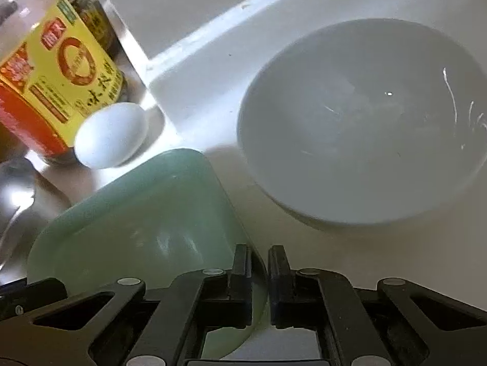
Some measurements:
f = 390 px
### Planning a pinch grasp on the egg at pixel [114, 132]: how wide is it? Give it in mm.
44 mm

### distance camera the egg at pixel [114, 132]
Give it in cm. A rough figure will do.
28 cm

